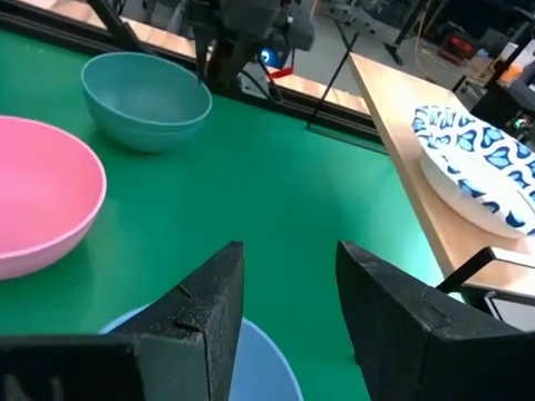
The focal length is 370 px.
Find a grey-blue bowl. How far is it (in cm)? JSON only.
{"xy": [148, 99], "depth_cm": 51.8}
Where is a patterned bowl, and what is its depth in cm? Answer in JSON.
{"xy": [487, 176], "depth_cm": 38.6}
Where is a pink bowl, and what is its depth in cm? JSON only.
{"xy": [7, 177], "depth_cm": 32.8}
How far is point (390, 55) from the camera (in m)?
4.048
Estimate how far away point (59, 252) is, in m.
0.270
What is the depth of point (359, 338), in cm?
9.0
